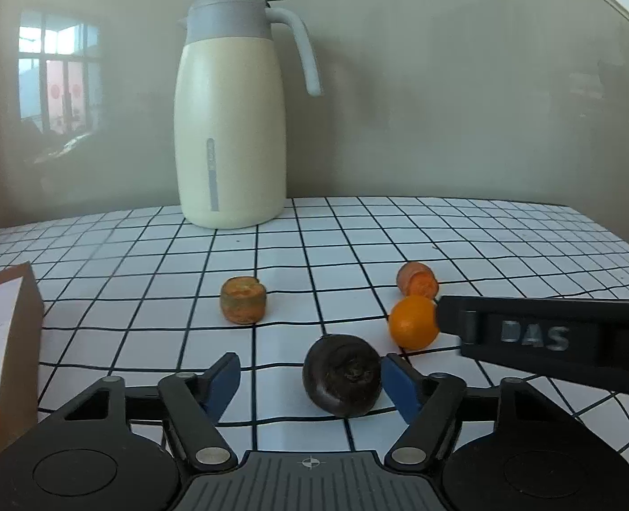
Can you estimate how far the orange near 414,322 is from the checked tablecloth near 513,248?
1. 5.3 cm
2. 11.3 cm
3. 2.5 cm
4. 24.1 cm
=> 4.
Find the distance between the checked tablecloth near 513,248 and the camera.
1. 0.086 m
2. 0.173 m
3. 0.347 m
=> 3.
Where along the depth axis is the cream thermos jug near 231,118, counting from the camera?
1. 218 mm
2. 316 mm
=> 2.
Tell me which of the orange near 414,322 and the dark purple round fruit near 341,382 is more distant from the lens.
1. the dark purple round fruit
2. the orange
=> 2.
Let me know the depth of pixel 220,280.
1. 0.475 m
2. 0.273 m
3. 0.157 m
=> 2.
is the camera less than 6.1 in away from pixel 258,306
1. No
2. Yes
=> 1.
